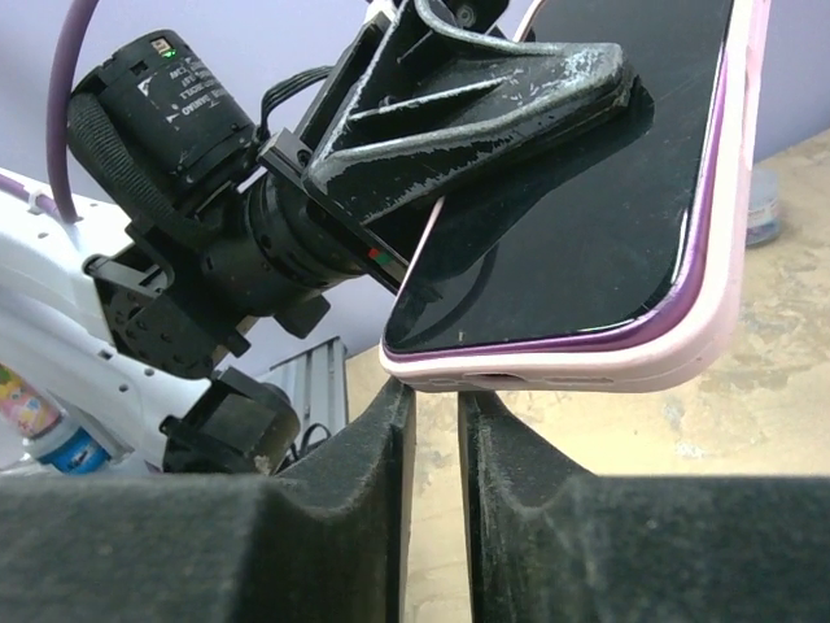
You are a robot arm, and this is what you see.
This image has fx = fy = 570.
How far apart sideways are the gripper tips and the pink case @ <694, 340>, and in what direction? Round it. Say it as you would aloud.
Four centimetres to the right
